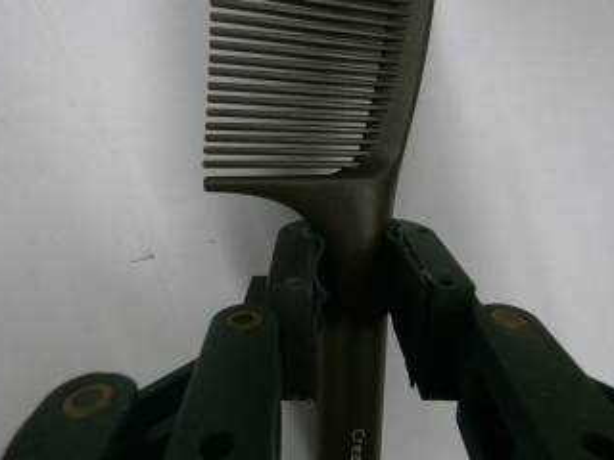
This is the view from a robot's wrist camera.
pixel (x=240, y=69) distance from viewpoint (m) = 0.093
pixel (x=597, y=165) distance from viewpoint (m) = 0.142
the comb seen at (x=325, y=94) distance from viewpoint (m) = 0.096
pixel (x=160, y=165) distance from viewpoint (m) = 0.114
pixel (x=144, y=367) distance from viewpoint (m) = 0.119
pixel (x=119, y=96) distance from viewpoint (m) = 0.110
